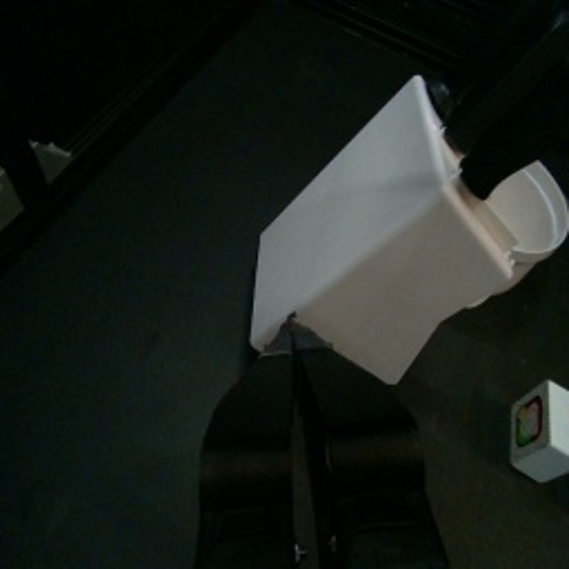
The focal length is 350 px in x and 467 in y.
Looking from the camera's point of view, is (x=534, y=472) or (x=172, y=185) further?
(x=172, y=185)

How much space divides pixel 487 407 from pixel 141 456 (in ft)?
0.77

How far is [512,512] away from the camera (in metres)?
0.22

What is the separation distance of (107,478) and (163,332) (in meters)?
0.07

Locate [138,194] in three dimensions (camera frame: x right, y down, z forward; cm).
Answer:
(-12.2, -5.8, 28.9)

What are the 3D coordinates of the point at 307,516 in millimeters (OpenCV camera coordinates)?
(13, 99, 199)

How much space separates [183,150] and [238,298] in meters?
0.13

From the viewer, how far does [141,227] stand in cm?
27.4

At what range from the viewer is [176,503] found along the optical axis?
19.4 cm

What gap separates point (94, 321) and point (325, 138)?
0.24 metres

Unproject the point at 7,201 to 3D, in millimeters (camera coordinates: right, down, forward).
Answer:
(-199, -46, 247)

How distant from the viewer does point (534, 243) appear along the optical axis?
282 mm

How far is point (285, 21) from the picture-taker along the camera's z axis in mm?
451

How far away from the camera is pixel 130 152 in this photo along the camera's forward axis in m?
0.31

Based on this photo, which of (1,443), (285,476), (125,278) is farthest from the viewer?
(125,278)

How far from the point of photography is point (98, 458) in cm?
19.8

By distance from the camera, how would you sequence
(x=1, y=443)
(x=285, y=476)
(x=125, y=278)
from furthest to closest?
(x=125, y=278) → (x=1, y=443) → (x=285, y=476)

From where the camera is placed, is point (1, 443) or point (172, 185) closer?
point (1, 443)

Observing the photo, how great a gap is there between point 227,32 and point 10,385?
0.36 metres

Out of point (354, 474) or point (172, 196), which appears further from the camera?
point (172, 196)

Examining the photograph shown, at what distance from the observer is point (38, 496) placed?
0.19 meters

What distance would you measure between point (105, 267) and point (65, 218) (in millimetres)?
50

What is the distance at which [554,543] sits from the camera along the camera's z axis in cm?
21.3
